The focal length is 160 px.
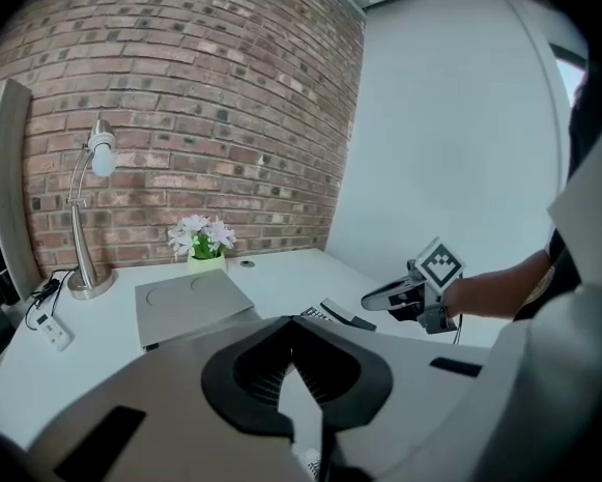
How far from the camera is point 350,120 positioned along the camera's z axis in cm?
76.9

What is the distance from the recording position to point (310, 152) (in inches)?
26.67

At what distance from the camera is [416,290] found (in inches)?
8.79

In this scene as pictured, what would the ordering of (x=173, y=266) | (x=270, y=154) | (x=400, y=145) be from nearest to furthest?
(x=173, y=266), (x=270, y=154), (x=400, y=145)

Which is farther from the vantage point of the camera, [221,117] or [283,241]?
[283,241]

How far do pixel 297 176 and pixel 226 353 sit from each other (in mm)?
713

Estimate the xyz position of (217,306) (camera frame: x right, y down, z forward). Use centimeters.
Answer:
(-17.9, 14.2, 29.5)

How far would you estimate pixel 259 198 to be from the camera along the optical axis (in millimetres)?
601

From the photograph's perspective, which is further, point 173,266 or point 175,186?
point 173,266

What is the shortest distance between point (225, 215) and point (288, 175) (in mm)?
315

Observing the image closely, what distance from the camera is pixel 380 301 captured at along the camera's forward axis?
0.254 meters

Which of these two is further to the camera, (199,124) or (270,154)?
(270,154)

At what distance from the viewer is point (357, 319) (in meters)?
0.402

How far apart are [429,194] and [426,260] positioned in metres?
0.568

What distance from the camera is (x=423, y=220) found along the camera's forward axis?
0.609 meters

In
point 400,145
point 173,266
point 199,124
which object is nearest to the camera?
point 199,124

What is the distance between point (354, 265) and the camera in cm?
88.0

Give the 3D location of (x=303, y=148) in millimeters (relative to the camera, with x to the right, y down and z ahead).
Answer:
(14, -413, 645)

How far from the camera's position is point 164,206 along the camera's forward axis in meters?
0.382

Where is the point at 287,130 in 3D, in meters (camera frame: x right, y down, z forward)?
(-0.049, -0.454, 0.562)

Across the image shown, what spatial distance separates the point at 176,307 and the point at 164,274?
0.753 feet

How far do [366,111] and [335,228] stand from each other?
73.0 cm

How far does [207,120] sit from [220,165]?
0.501 feet
